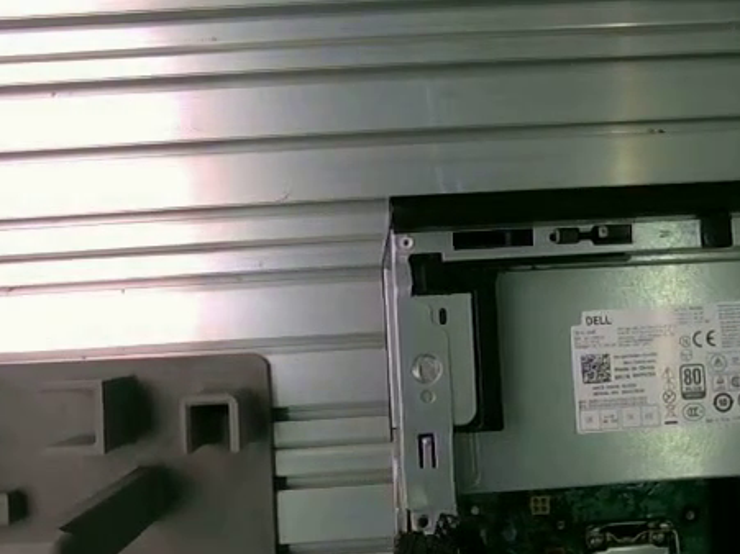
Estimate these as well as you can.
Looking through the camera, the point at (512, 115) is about 39.0cm away.
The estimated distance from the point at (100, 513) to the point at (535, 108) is 31.8cm.
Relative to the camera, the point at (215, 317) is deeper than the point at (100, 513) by 9.7cm.
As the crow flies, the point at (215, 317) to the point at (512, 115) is 21.3cm.
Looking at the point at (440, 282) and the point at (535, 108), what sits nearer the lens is the point at (440, 282).
